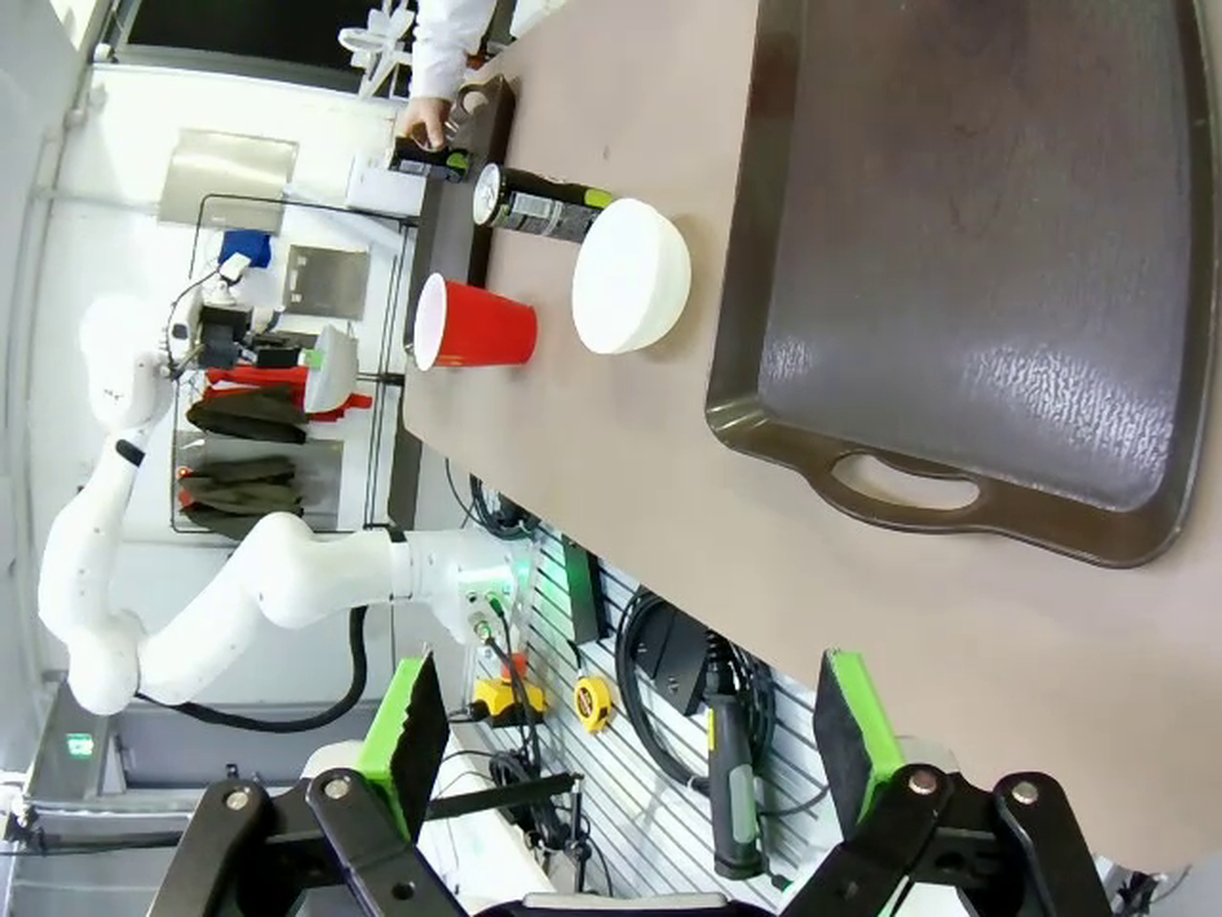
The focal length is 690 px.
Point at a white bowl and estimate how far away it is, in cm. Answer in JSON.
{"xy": [634, 262], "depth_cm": 45.8}
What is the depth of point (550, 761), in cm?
94.6
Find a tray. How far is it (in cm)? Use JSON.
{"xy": [974, 256], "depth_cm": 28.8}
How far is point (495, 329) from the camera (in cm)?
67.6
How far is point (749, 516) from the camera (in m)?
0.425
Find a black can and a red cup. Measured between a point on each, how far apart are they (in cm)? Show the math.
Black can: pixel (516, 199), depth ≈ 52.5 cm
Red cup: pixel (468, 325), depth ≈ 65.0 cm
Offset across the image ≈ 9.9 cm
Depth offset = 65.0 − 52.5 = 12.5 cm
Straight-line distance = √(offset across the image² + depth offset²) = √(9.9² + 12.5²) = 15.9 cm
